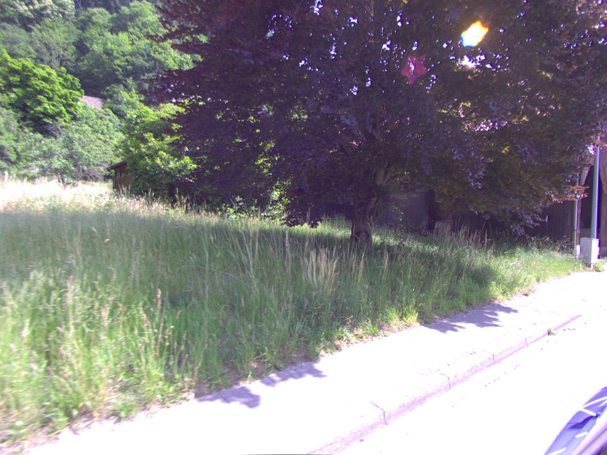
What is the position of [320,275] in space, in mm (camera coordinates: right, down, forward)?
(250, 699, 5729)

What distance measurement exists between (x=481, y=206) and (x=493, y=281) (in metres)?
1.38

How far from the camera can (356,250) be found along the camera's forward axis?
7.75m

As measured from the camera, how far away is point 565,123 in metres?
7.00

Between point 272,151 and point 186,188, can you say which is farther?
point 186,188

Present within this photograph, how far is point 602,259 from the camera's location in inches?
586

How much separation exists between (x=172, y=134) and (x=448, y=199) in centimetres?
657

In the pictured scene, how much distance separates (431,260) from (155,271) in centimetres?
508

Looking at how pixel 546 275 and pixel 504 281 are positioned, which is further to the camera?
pixel 546 275

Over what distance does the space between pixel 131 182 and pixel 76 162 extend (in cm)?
1247

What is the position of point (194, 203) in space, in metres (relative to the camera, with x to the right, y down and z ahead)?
(-4.85, -1.04, 16.44)

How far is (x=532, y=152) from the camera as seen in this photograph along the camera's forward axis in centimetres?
659

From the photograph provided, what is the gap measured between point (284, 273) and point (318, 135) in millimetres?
2021

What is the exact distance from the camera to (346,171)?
785 cm

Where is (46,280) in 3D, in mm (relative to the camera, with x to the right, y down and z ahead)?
(-2480, 486, 3545)

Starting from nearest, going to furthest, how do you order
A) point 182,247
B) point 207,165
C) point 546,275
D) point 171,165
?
1. point 182,247
2. point 207,165
3. point 546,275
4. point 171,165

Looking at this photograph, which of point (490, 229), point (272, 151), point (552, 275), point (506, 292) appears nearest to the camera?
point (272, 151)

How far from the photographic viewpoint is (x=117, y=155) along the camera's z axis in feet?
55.3

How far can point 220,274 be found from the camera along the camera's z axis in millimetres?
5237

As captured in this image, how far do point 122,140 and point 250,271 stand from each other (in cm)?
1371

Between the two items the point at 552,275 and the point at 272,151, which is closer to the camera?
the point at 272,151

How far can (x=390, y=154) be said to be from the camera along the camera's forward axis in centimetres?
720

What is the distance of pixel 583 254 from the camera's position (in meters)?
12.5
